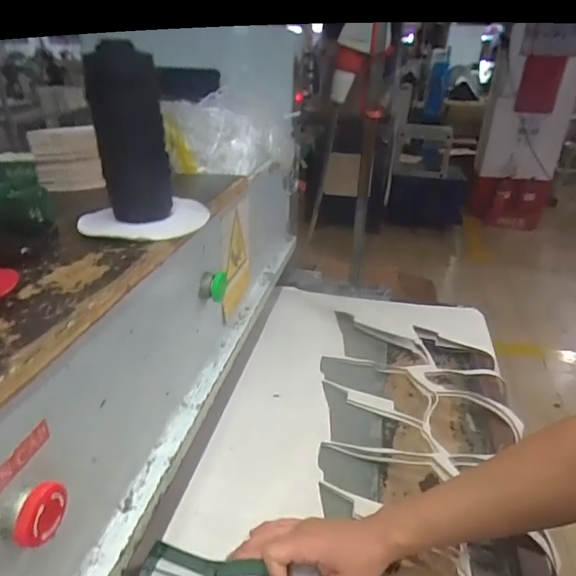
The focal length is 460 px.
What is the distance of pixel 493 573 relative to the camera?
0.48 m

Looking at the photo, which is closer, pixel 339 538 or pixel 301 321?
pixel 339 538

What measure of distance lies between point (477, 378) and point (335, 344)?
243 mm

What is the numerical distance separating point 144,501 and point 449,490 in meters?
0.30

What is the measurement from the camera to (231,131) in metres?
0.78

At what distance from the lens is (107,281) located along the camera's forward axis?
1.226 feet

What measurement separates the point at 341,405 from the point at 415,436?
11.8 centimetres

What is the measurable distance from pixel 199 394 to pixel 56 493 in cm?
27.4

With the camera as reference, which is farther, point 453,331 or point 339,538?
point 453,331

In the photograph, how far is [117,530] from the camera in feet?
1.35

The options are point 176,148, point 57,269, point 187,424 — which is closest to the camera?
point 57,269

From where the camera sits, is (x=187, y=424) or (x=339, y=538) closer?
(x=339, y=538)

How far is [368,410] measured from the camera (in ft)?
2.28

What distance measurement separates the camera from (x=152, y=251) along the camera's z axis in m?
0.44

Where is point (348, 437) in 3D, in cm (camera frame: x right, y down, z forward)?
(8.6, 21.5, 65.5)

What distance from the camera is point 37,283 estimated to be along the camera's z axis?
0.38 metres

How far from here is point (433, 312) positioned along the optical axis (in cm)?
91.8

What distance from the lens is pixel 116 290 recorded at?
37.7 cm

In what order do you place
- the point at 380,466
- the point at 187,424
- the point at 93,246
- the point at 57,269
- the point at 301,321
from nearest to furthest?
the point at 57,269, the point at 93,246, the point at 187,424, the point at 380,466, the point at 301,321

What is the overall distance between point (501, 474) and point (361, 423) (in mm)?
260

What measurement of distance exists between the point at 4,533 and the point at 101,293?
0.17 metres

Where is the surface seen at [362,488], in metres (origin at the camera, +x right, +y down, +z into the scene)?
(0.094, 0.253, 0.577)

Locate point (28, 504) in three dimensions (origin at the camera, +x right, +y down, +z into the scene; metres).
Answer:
(-0.162, 0.135, 0.286)
